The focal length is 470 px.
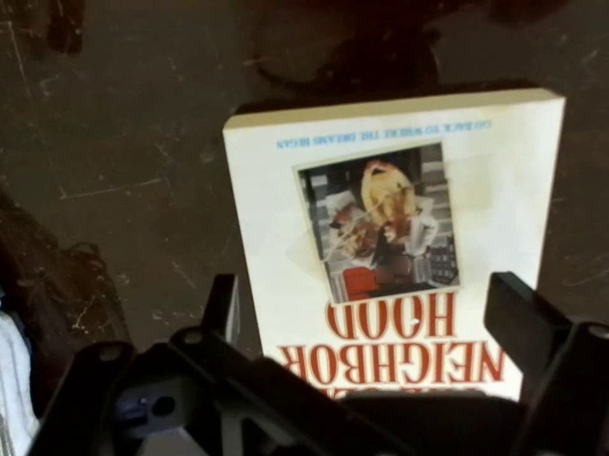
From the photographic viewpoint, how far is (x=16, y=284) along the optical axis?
0.704 feet

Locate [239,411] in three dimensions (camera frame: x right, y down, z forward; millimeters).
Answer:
(-13, 37, 91)

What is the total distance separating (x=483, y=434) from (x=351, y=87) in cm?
11.5

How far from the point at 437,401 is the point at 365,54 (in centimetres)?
11.1

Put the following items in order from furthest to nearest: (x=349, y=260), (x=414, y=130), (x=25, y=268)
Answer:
(x=25, y=268) → (x=349, y=260) → (x=414, y=130)

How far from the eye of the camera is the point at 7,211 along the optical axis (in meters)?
0.196

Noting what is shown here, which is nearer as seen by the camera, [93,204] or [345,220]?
[345,220]

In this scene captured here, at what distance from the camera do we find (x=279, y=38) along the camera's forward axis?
0.156 metres

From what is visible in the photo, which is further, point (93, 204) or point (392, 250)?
point (93, 204)

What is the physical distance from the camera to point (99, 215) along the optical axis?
193mm

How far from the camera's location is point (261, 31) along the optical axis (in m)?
0.155

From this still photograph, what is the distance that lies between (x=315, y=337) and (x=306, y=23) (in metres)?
0.118

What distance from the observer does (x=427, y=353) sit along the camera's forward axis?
0.625 ft

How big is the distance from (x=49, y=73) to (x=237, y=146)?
0.078m

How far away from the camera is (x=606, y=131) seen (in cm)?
16.3

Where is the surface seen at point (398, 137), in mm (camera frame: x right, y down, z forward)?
(30, -29, 152)

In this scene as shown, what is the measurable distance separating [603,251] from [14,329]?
0.258 metres

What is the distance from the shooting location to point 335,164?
6.15 inches

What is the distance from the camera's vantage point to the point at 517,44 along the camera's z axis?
0.152 meters

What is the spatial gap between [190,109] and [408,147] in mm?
79

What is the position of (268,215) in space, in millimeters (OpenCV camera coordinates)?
(-13, -5, 166)

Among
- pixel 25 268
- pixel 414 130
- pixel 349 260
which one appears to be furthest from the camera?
pixel 25 268

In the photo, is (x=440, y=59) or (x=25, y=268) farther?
(x=25, y=268)
